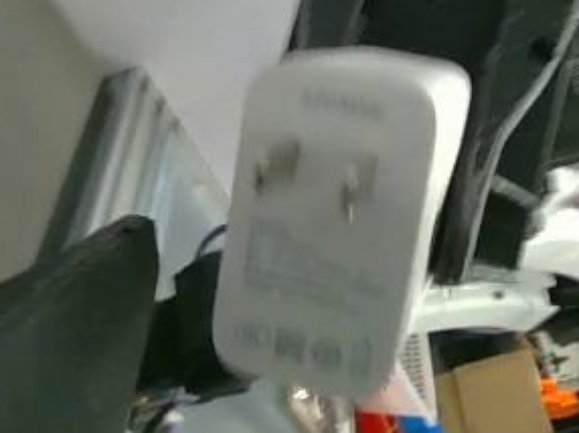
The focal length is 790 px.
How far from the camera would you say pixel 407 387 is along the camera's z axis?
1086mm

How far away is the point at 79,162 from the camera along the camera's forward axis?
0.652 metres

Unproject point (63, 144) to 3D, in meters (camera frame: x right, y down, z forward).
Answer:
(-0.173, -0.057, 0.628)

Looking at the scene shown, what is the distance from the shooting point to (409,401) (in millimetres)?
1113

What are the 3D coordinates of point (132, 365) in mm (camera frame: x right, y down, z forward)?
(-26, 25, 141)

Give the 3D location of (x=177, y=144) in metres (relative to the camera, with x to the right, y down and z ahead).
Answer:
(-0.113, -0.075, 0.819)

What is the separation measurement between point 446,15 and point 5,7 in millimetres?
456

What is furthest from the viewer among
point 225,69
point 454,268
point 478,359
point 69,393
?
point 478,359

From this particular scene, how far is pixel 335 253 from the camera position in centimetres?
12.8

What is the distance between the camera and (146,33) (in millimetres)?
748

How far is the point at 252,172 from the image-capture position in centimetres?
12.9

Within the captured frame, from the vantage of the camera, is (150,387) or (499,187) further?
(150,387)

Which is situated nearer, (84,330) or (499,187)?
(84,330)

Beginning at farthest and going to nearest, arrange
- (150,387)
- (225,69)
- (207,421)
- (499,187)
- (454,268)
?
(225,69) → (207,421) → (150,387) → (499,187) → (454,268)

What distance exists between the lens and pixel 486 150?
0.561 ft

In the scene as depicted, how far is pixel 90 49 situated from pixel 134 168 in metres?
0.112

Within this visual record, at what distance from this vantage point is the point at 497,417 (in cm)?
441.6

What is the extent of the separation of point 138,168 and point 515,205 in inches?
21.56

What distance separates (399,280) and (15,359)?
57 mm

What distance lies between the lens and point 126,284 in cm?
13.6

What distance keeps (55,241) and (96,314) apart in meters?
0.486

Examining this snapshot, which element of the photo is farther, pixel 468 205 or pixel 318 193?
pixel 468 205

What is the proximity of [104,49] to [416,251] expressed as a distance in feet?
2.251
